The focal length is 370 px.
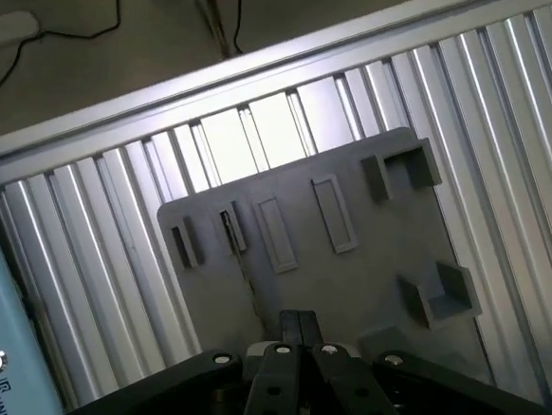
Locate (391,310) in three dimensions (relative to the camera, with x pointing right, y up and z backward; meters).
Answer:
(0.089, -0.079, -0.289)

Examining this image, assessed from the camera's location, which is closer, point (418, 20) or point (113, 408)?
point (113, 408)

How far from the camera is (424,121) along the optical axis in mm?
296

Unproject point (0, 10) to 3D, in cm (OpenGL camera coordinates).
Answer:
(-83.0, 59.1, -109.9)

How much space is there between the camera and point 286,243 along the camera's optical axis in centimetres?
27.7

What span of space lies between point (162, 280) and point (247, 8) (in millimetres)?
1021

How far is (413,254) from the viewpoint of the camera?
0.289 metres

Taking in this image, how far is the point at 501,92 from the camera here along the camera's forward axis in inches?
11.87

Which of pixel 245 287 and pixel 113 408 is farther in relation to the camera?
pixel 245 287

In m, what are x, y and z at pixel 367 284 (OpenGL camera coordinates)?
(0.070, -0.059, -0.287)

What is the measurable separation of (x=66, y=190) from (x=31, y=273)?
71mm

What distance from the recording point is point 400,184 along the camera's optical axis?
0.289 metres

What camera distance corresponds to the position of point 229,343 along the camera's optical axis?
28.4 centimetres

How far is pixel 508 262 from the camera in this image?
0.299 meters

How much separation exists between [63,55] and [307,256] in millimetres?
1161

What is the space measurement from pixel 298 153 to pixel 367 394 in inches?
8.80

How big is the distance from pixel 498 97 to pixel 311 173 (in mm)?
165

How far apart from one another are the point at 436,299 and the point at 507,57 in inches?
7.92

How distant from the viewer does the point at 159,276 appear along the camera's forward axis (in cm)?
28.8

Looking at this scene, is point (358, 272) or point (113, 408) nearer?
point (113, 408)

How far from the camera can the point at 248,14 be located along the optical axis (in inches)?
42.70
